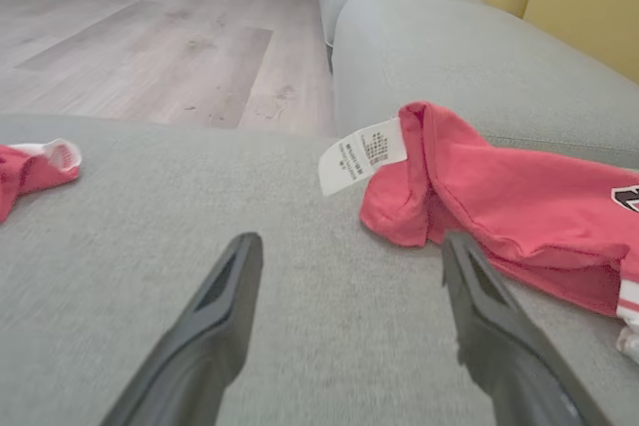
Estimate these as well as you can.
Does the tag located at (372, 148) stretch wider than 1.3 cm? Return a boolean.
true

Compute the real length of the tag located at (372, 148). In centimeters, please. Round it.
5 cm

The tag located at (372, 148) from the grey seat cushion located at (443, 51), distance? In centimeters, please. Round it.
60 cm

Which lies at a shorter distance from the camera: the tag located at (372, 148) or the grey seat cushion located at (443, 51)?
the tag

